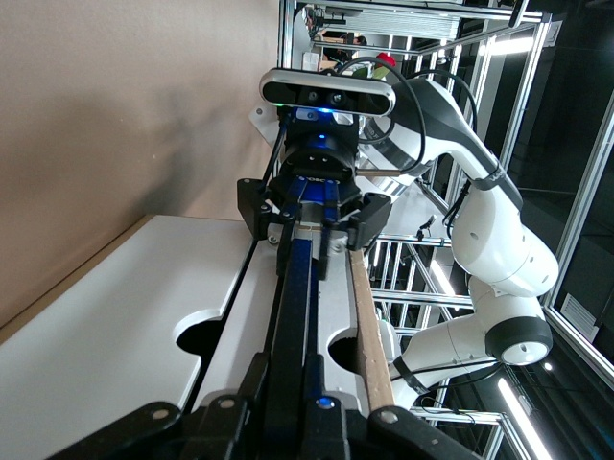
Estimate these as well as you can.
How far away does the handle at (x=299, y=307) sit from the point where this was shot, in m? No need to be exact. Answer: 0.19 m
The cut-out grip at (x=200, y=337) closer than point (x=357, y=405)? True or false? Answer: false
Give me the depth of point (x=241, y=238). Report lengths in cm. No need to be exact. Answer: 33 cm
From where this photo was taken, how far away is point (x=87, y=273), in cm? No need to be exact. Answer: 26 cm
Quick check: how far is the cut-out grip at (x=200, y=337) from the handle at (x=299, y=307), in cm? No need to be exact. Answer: 8 cm
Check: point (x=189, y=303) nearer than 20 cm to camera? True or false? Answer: false
